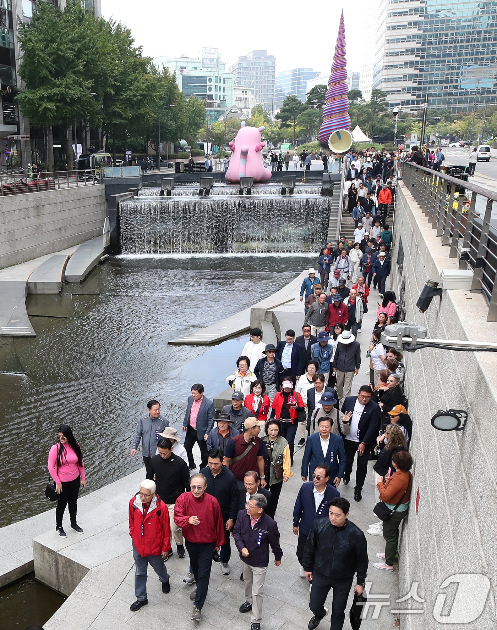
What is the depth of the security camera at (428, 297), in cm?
542.6
